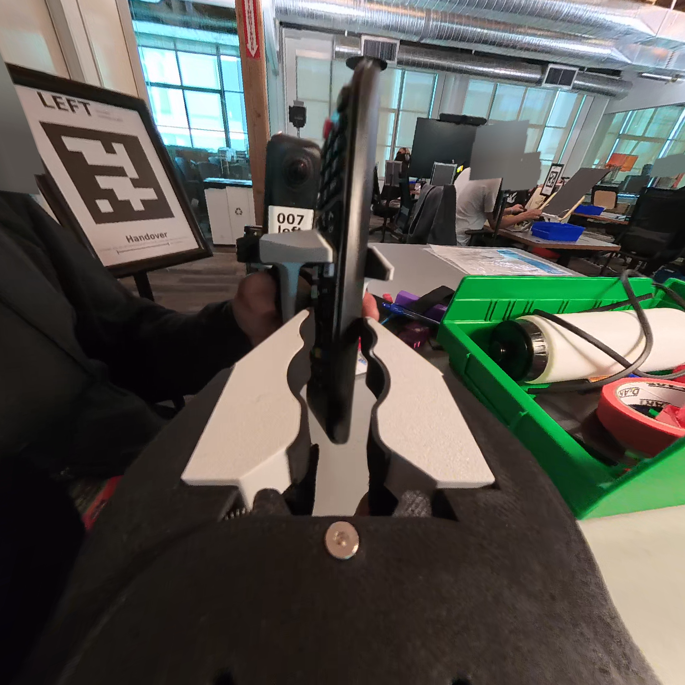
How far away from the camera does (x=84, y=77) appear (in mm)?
2236

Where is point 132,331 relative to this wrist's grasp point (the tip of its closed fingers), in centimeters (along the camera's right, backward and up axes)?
(-26.0, -20.6, -0.1)

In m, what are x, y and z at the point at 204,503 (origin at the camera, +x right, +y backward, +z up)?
(-0.029, -0.059, -0.033)

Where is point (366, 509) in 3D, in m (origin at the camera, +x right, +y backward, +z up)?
(0.016, -0.192, -0.112)

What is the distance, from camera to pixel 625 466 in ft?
0.748

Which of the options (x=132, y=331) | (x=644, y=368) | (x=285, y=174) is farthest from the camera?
(x=132, y=331)

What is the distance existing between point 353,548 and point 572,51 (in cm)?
668.8

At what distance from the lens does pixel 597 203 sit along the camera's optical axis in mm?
4126

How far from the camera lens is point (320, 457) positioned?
22.4 centimetres

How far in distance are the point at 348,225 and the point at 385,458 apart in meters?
0.096

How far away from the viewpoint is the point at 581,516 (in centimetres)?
18.3

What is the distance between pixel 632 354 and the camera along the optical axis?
0.287m

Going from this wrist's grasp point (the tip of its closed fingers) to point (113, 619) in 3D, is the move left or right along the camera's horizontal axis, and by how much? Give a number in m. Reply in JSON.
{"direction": "left", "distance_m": 0.031}

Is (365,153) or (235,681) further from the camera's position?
(365,153)

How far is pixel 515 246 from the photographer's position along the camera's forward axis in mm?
2433

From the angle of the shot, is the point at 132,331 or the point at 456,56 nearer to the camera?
the point at 132,331

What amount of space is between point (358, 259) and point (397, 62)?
21.042 ft

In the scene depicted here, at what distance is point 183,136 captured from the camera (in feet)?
13.761

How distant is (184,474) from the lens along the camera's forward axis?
0.211ft

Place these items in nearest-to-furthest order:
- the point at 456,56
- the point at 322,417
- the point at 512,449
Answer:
1. the point at 512,449
2. the point at 322,417
3. the point at 456,56

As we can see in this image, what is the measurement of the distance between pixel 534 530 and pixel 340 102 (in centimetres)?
16.0

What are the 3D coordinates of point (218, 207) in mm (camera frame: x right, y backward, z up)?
(-1548, -3598, 1686)

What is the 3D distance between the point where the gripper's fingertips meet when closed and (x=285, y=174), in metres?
0.154

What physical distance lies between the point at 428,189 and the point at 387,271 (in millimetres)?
2359

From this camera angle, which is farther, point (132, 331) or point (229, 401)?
point (132, 331)

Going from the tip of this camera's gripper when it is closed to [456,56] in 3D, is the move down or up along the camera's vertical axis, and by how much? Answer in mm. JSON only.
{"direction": "up", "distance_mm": 4579}

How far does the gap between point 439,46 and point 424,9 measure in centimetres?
112.6
